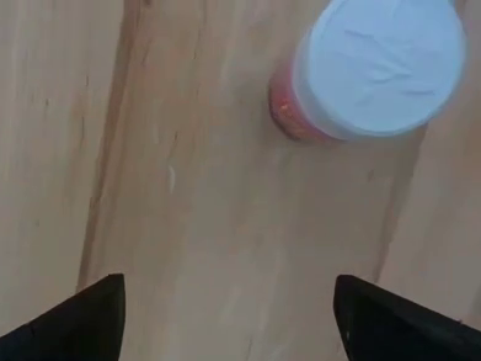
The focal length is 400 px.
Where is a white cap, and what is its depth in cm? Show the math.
Position in the image: (381, 51)
Opposite edges: (294, 69), (461, 69)
Apparent size = 461 − 294 = 167 px
Real size ≈ 4.2 cm
Distance from the camera = focal length × real size ÷ apparent size = 400 × 4.2 ÷ 167 = 10.1 cm
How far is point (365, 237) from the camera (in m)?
0.19
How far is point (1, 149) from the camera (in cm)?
18.4
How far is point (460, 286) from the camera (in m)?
0.19
